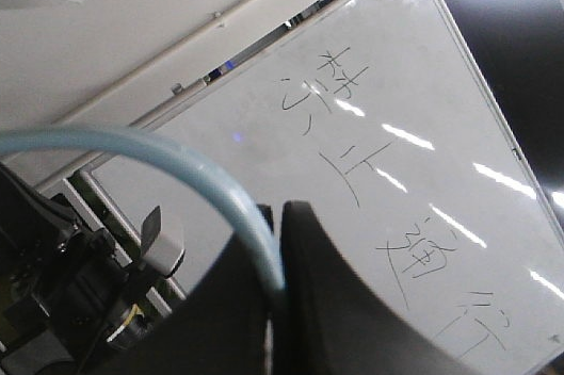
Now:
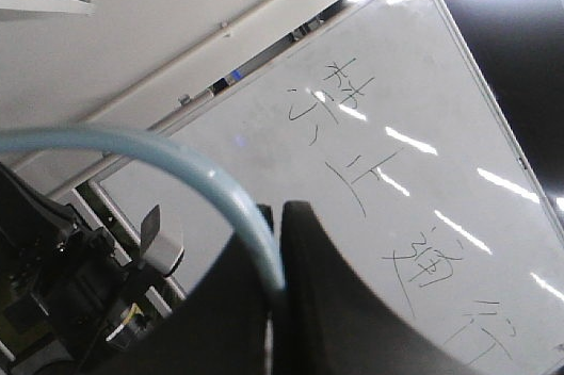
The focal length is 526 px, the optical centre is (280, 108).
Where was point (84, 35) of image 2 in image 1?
[76, 24]
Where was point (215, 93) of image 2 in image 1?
[208, 82]
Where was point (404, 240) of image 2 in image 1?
[398, 230]
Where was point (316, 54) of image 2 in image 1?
[309, 44]
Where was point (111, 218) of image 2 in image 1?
[105, 211]
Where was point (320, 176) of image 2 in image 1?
[313, 166]
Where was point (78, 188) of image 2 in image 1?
[70, 178]
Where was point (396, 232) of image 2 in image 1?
[389, 223]
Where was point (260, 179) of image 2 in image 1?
[253, 169]
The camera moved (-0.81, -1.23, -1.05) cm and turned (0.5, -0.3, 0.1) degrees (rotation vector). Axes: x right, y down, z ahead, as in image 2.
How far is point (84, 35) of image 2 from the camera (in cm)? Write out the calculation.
Match in image 1: (76, 24)
Lens distortion: small
Corrected for the turn = (76, 24) rotated by (-0.5, 0.3, -0.1) degrees = (79, 29)
Parallax in y = 29 - 35 = -6 px, too small to triangulate
Estimated depth ≈ 135.1 cm
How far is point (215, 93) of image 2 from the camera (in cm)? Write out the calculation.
Match in image 1: (208, 82)
Lens distortion: small
Corrected for the turn = (208, 82) rotated by (-0.5, 0.3, -0.1) degrees = (211, 87)
Parallax in y = 87 - 93 = -6 px, too small to triangulate
Estimated depth ≈ 113.9 cm
